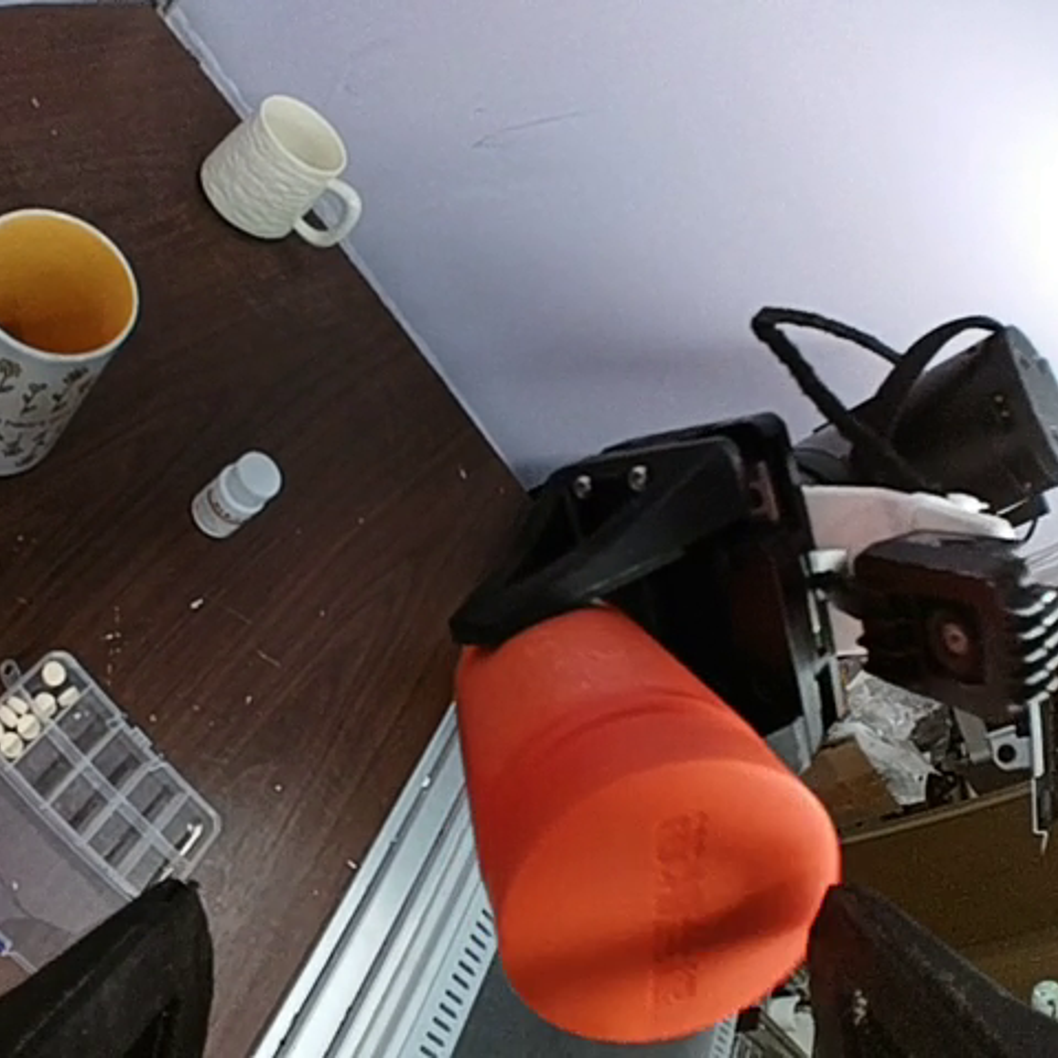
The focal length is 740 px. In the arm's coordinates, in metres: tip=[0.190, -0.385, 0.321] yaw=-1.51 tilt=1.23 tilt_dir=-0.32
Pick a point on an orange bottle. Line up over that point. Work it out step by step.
Orange bottle: at (657, 860)
Going straight down, the gripper lands at: (513, 935)
Error right in the picture: about 0.007 m
Error up in the picture: about 0.009 m
Picture right, in the arm's axes = (cos(yaw), sin(yaw)) = (cos(-1.51), sin(-1.51)) = (0.061, -0.998)
Picture up, in the arm's axes = (-sin(yaw), cos(yaw)) = (0.998, 0.061)
Move = error right * picture right + error up * picture up = 0.007 * (0.061, -0.998) + 0.009 * (0.998, 0.061) = (0.009, -0.006) m
Target = tip + move = (0.190, -0.385) + (0.009, -0.006) = (0.199, -0.391) m
Length of the move = sqrt(0.009^2 + (-0.006)^2) = 0.011 m
Lined up already (within 0.02 m)? 0.011 < 0.02, so yes
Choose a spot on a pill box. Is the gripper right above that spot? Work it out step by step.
Pill box: at (47, 836)
Going straight down, the gripper lands at: (513, 935)
Error right in the picture: about 0.000 m
Error up in the picture: about 0.051 m
Picture right, in the arm's axes = (cos(yaw), sin(yaw)) = (cos(-1.51), sin(-1.51)) = (0.061, -0.998)
Picture up, in the arm's axes = (-sin(yaw), cos(yaw)) = (0.998, 0.061)
Move = error right * picture right + error up * picture up = 0.000 * (0.061, -0.998) + 0.051 * (0.998, 0.061) = (0.051, 0.003) m
Target = tip + move = (0.190, -0.385) + (0.051, 0.003) = (0.241, -0.382) m
Length of the move = sqrt(0.051^2 + 0.003^2) = 0.051 m
Lined up (within 0.02 m)? 0.051 >= 0.02, so no
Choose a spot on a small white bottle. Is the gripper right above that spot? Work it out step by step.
Small white bottle: at (252, 479)
Going straight down, the gripper lands at: (513, 935)
Error right in the picture: about 0.040 m (measured in the arm's xy plane; from this camera angle, the point appears left of the landing spot)
Error up in the picture: about 0.262 m
Picture right, in the arm's axes = (cos(yaw), sin(yaw)) = (cos(-1.51), sin(-1.51)) = (0.061, -0.998)
Picture up, in the arm's axes = (-sin(yaw), cos(yaw)) = (0.998, 0.061)
Move = error right * picture right + error up * picture up = 0.040 * (0.061, -0.998) + 0.262 * (0.998, 0.061) = (0.264, -0.024) m
Target = tip + move = (0.190, -0.385) + (0.264, -0.024) = (0.454, -0.409) m
Length of the move = sqrt(0.264^2 + (-0.024)^2) = 0.265 m
Lined up (within 0.02 m)? 0.265 >= 0.02, so no
